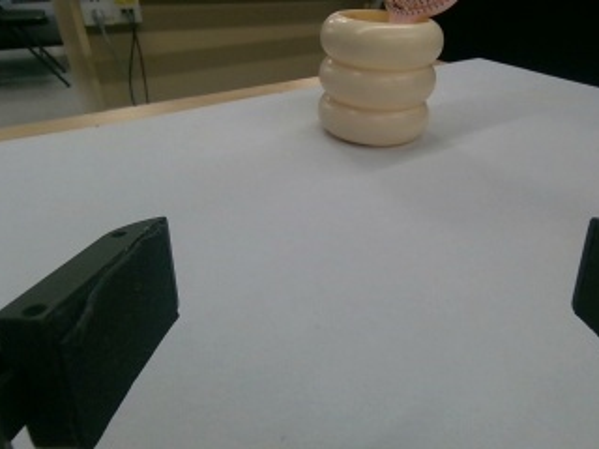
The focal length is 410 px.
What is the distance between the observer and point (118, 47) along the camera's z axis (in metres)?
1.404

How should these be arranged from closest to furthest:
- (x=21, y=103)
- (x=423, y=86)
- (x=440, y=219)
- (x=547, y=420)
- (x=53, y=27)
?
1. (x=547, y=420)
2. (x=440, y=219)
3. (x=423, y=86)
4. (x=21, y=103)
5. (x=53, y=27)

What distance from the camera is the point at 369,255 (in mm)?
232

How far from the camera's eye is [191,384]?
166 millimetres

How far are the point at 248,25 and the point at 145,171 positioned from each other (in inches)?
56.41

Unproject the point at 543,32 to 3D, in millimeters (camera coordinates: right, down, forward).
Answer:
(469, -369, 739)

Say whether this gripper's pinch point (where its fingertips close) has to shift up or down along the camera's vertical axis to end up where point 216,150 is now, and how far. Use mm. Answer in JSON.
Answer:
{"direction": "up", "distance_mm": 64}

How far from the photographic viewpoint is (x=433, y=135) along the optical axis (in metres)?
0.381

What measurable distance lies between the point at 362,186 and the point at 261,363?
166 millimetres

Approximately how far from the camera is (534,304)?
0.199m

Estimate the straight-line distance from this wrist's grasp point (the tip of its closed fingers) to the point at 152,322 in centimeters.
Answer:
5.7

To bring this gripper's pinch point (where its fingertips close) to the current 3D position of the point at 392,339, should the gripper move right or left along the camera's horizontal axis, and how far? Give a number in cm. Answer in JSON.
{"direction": "right", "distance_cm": 2.4}

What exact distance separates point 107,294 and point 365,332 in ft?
0.444

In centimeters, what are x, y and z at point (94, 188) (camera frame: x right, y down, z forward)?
(-14.3, -2.6, 29.5)

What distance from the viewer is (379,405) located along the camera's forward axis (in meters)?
0.156

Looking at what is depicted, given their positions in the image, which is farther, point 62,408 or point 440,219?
point 440,219

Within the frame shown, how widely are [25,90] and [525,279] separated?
3321mm

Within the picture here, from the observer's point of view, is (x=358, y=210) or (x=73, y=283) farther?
(x=358, y=210)

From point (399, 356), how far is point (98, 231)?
189 millimetres

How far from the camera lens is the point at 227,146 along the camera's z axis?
1.164ft

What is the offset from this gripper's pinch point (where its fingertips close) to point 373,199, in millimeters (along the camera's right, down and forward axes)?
(34, -20, 173)

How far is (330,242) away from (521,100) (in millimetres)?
382

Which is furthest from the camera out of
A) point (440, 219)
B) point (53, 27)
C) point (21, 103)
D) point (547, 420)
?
point (53, 27)

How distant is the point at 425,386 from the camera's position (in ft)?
0.532

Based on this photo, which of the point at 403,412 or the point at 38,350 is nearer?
the point at 38,350

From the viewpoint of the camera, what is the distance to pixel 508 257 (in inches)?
9.05

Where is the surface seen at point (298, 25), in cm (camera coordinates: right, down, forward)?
(-0.1, -80.4, 164.0)
